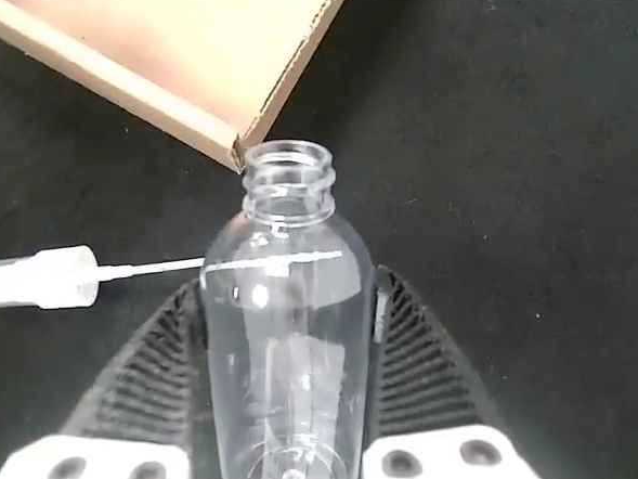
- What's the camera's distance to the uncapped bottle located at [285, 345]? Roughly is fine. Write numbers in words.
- twelve centimetres
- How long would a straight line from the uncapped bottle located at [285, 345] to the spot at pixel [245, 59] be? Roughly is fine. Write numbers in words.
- thirteen centimetres
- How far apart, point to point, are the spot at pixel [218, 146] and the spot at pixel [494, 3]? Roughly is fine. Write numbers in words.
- fourteen centimetres
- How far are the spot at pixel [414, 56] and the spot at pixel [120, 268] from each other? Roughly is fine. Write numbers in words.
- fifteen centimetres
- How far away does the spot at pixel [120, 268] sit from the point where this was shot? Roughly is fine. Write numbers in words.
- nineteen centimetres
